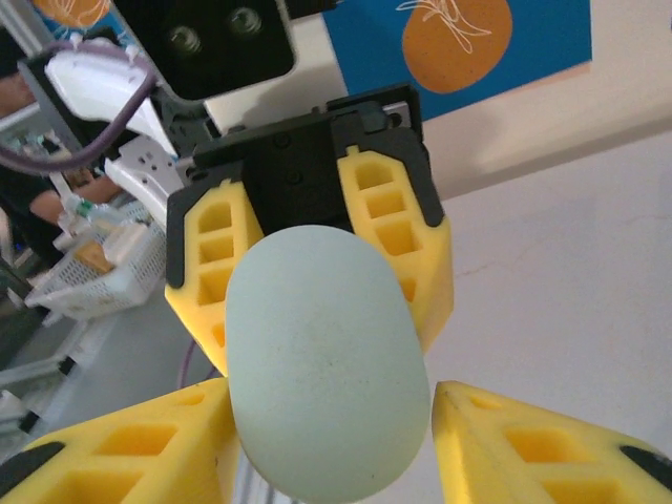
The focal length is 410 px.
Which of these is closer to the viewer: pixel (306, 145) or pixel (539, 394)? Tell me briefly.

Depth-wise, of pixel (306, 145) and pixel (539, 394), the nearer is pixel (306, 145).

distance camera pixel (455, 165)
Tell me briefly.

The estimated depth of pixel (455, 165) from the camera is 74.8 cm.

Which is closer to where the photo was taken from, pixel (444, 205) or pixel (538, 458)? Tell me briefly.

Between pixel (444, 205) and pixel (538, 458), the one closer to the camera is pixel (538, 458).

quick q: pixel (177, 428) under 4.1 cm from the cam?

no

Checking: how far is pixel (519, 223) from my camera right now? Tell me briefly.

In camera coordinates, pixel (519, 223) has a depth of 60.5 cm.

